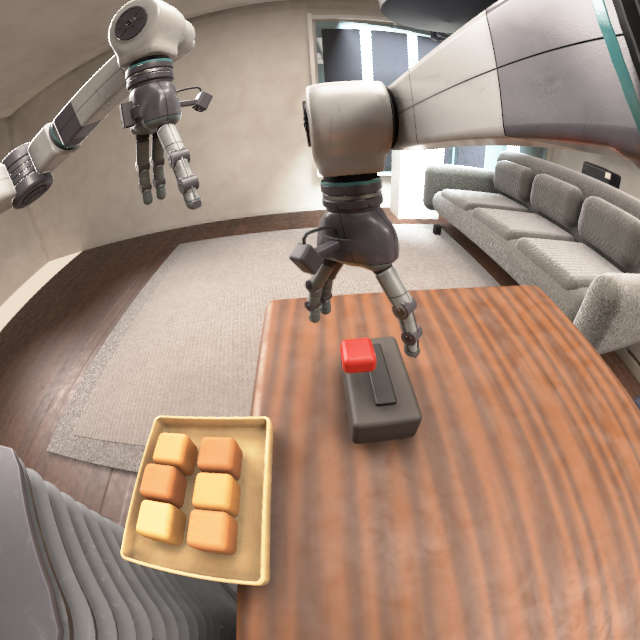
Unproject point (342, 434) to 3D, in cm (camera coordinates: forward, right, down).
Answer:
(37.4, 3.1, 15.6)

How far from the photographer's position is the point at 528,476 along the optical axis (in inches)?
11.04

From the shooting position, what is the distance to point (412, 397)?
13.90 inches

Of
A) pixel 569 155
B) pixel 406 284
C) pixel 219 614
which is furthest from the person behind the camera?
pixel 569 155

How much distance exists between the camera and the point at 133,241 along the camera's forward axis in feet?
11.637

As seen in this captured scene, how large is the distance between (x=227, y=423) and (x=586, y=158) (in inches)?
197.71

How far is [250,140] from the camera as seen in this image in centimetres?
308.2

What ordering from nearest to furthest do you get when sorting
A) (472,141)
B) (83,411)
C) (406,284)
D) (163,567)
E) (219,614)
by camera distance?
(472,141)
(163,567)
(219,614)
(83,411)
(406,284)

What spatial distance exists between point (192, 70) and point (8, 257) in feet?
13.439

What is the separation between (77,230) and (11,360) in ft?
9.427

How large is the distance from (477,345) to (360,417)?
299 millimetres

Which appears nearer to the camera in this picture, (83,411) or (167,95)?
(167,95)

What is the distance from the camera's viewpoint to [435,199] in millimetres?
2678

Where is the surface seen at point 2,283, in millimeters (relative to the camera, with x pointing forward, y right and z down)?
(2573, -5072, -583)

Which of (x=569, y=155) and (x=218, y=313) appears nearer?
(x=218, y=313)

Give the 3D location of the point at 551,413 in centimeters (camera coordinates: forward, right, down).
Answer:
(34.9, 37.7, 15.2)

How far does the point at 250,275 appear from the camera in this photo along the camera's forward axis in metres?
2.310

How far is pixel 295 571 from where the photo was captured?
230 mm

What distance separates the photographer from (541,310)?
0.559m

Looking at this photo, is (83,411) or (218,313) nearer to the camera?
(83,411)

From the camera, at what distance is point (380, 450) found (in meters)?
0.350

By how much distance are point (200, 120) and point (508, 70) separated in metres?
4.007

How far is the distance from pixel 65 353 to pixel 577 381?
2.822m
